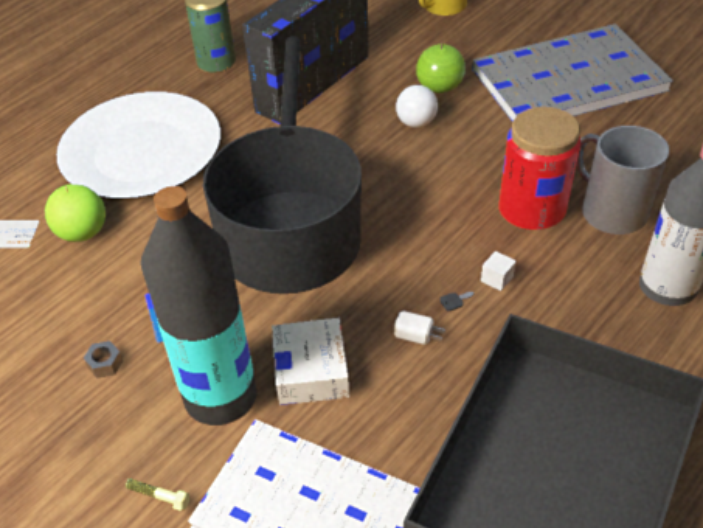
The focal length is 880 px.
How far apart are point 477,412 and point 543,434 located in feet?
0.25

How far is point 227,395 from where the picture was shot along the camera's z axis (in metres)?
0.96

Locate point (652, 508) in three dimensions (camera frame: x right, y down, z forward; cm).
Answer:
(30.7, 25.0, 90.6)

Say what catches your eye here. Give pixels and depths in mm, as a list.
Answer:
- box (318, 30): 1342 mm
- bottle (689, 227): 1005 mm
- mug (619, 187): 1129 mm
- bin (559, 474): 936 mm

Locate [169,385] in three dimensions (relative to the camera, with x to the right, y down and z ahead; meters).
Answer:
(-0.217, 0.145, 1.034)

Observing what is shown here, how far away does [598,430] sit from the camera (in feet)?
3.19

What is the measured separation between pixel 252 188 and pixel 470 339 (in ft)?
1.25

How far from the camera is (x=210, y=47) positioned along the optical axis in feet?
4.71

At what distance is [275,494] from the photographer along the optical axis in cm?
91.2

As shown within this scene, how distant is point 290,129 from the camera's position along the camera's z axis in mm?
1181

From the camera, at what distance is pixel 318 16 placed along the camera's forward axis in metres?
1.33

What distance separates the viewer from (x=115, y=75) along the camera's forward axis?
148.4 centimetres

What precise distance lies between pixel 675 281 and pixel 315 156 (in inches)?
18.98

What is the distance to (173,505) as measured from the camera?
924 millimetres
